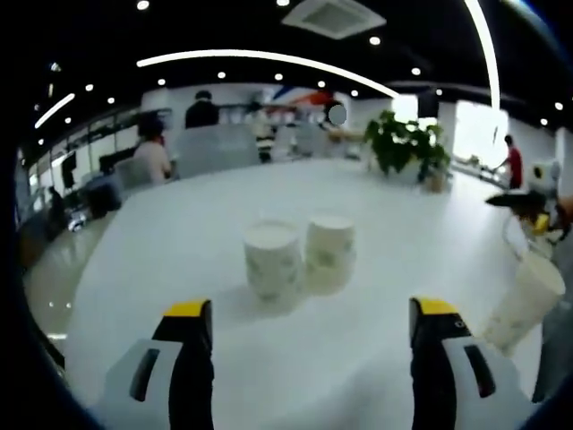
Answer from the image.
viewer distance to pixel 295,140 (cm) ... 276.4
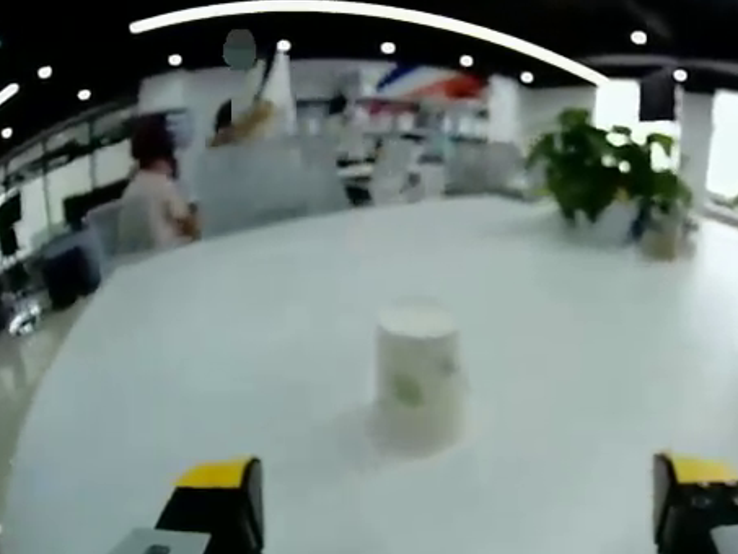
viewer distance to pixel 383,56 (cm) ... 470.3
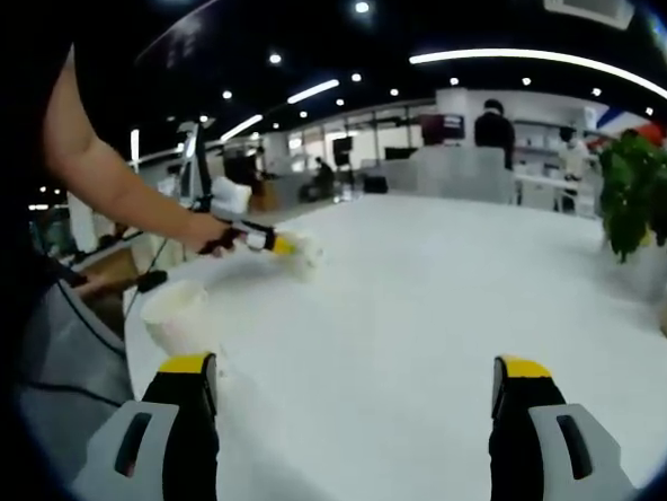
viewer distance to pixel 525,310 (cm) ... 23.9
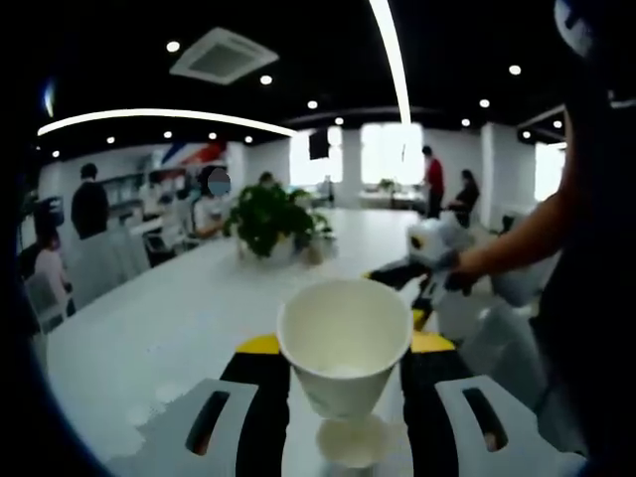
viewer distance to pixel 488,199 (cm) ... 393.1
